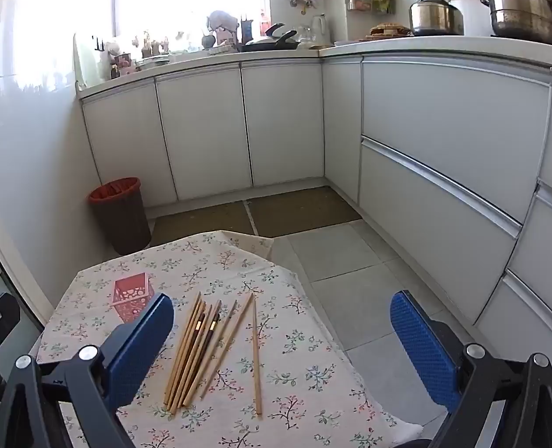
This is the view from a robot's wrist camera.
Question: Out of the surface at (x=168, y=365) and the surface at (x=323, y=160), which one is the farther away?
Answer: the surface at (x=323, y=160)

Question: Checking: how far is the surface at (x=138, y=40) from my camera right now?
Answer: 1.29 m

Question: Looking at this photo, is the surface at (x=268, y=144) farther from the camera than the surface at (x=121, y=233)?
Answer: yep

